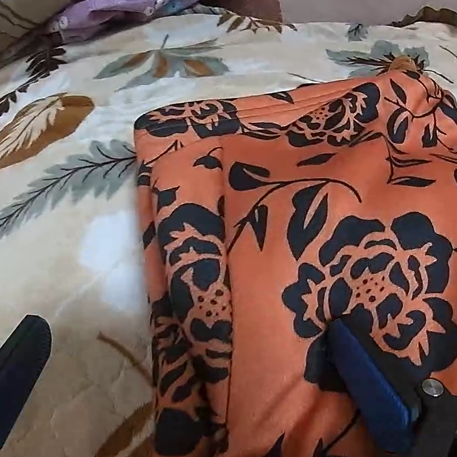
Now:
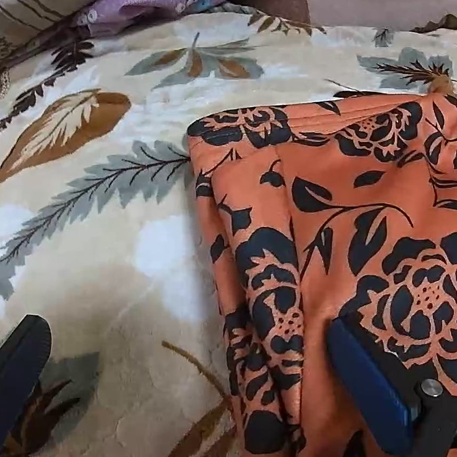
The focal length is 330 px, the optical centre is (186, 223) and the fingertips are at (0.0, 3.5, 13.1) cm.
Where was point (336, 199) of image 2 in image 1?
[273, 176]
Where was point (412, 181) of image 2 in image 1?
[364, 158]
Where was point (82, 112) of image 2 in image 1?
[48, 116]
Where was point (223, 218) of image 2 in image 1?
[153, 201]
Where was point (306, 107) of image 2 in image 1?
[257, 99]
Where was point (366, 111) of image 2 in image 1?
[321, 98]
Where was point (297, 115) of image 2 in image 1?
[247, 107]
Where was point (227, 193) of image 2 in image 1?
[160, 177]
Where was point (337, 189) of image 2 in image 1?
[277, 168]
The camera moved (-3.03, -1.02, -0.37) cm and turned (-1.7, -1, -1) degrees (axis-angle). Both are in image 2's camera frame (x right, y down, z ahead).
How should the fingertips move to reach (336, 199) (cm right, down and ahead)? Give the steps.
Match in image 1: (273, 176)
Lens distortion: too large to triangulate
Estimated depth ≈ 14.2 cm
Right of the camera ≈ 7.0 cm
Down from the camera ≈ -1.1 cm
Offset = (right, down, depth) - fingertips = (7.0, -1.1, 14.2) - (0.0, 3.5, 13.1) = (7.0, -4.6, 1.1) cm
Between the fingers? no
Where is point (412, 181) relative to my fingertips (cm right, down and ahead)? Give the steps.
Match in image 1: (364, 158)
Lens distortion: too large to triangulate
Estimated depth ≈ 13.7 cm
Right of the camera ≈ 11.4 cm
Down from the camera ≈ -2.1 cm
Offset = (right, down, depth) - fingertips = (11.4, -2.1, 13.7) - (0.0, 3.5, 13.1) = (11.4, -5.6, 0.6) cm
Between the fingers? no
